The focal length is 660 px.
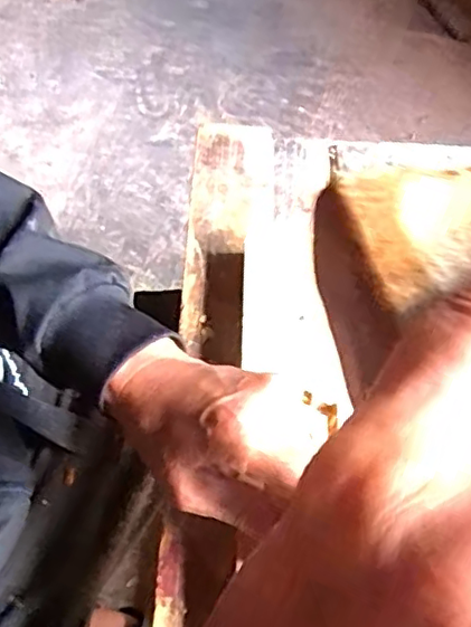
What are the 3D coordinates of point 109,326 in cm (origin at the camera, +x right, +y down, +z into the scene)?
(-7.5, 0.8, 39.0)

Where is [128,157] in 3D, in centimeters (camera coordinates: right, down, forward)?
(-20.1, -29.2, 123.7)

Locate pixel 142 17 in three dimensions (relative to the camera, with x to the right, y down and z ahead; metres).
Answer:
(-0.207, -0.658, 1.477)

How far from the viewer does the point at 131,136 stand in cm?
126.6

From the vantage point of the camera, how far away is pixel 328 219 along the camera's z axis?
172 millimetres

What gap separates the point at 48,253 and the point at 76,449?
0.606 feet

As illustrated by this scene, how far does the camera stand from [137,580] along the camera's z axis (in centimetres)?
83.0

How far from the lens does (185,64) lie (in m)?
1.386

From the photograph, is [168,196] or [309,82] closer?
[168,196]

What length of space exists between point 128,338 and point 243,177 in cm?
24.5

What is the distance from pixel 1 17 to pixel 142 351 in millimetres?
1359

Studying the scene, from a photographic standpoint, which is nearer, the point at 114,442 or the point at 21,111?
the point at 114,442

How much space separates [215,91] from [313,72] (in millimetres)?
231

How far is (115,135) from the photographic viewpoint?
4.139 feet

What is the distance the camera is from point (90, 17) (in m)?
1.494

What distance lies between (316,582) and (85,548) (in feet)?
1.487

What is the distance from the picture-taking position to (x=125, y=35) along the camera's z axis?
4.701 ft

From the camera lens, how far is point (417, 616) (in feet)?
0.303

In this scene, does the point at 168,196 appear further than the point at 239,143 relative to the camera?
Yes

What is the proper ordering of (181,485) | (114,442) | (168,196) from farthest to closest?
(168,196) > (114,442) > (181,485)

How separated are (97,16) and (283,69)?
0.438m

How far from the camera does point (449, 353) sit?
0.398 feet

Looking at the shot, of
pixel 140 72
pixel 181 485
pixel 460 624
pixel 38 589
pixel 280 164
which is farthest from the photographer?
pixel 140 72
